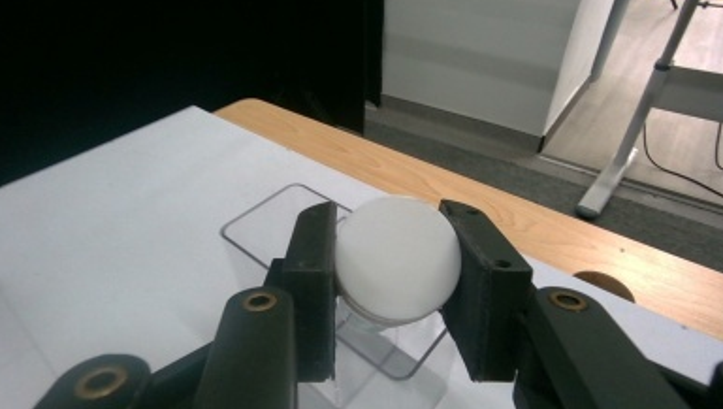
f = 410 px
Ranking the spot at pixel x=183, y=19 and the spot at pixel x=409, y=317 by distance from the camera, which comes out farther? Use a full sentence.
When the spot at pixel x=183, y=19 and the spot at pixel x=409, y=317 are compared by camera distance, the farther is the spot at pixel x=183, y=19.
Find how much deeper the spot at pixel x=19, y=264 is than the spot at pixel x=460, y=291 in this image. Use a full sentence.
Relative to the camera, the spot at pixel x=19, y=264 is deeper than the spot at pixel x=460, y=291 by 0.259 m.
How far is the smooth white rounded cap seen at x=396, y=257 from where the picture was taken? Use a full sentence. (Use can't see it if it's out of view.)
The image puts the smooth white rounded cap seen at x=396, y=257 at a depth of 0.088 m.
